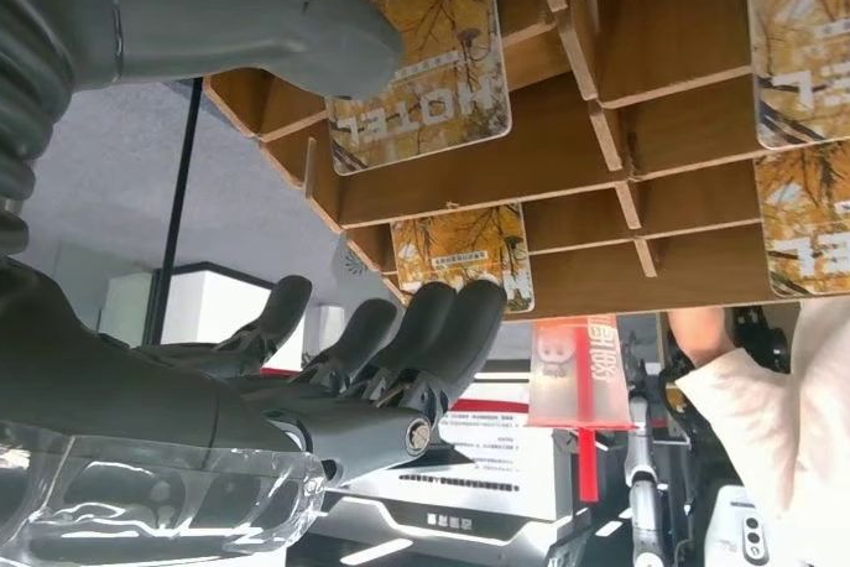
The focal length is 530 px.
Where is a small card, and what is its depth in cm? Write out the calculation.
Position in the image: (459, 248)
Edges: (398, 275), (527, 256)
Span in the image = sqrt((527 - 398)^2 + (275 - 256)^2) = 130 px
True span ≈ 5.1 cm
Depth = focal length * true span / span in the image = 530 * 5.1 / 130 = 20.8 cm
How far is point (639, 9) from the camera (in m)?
0.139
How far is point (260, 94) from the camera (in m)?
0.178
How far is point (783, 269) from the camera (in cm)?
15.0
